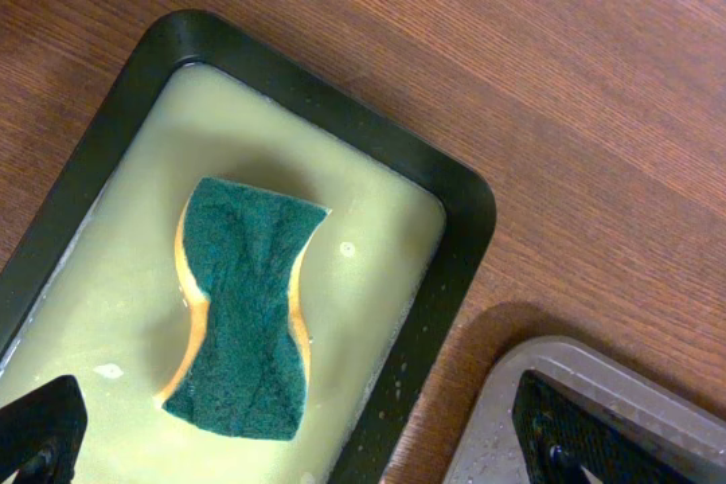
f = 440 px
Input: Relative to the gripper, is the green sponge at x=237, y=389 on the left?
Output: Yep.
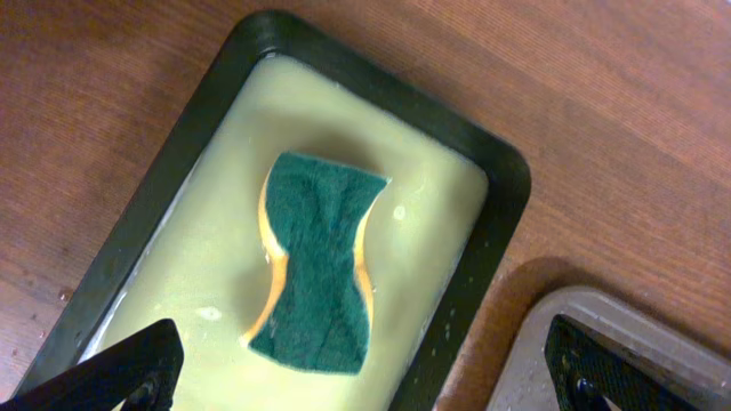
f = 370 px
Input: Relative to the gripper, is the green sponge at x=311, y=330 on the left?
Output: Yep.
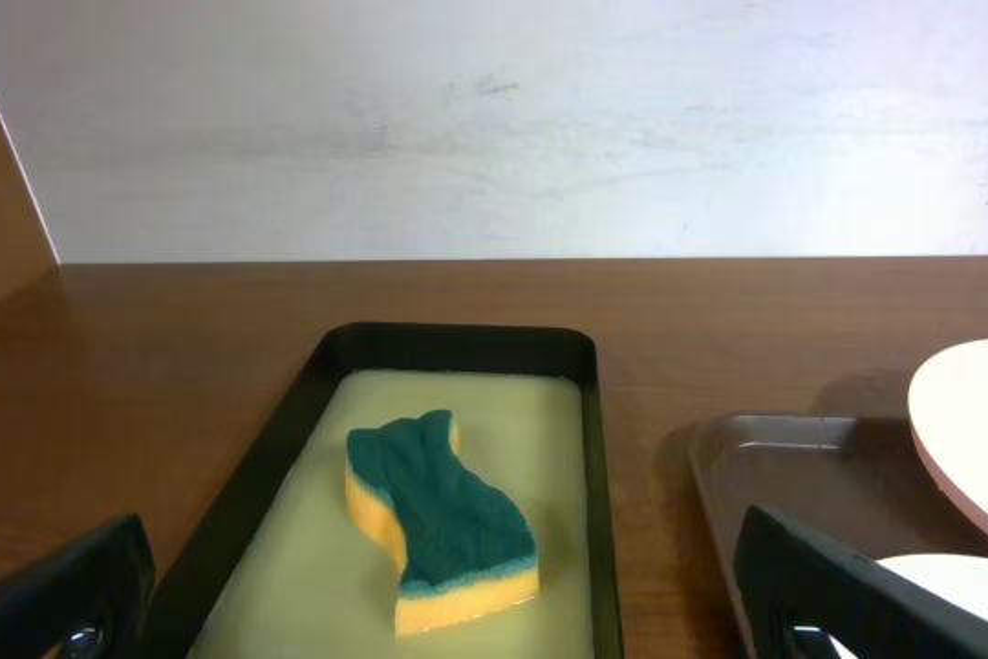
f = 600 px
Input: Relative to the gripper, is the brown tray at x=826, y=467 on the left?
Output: Nope.
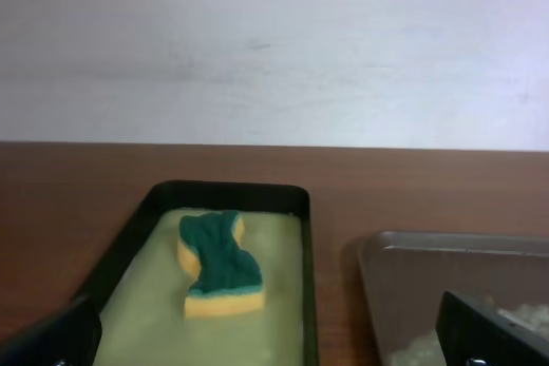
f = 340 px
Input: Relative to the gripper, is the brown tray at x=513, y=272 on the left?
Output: Nope.
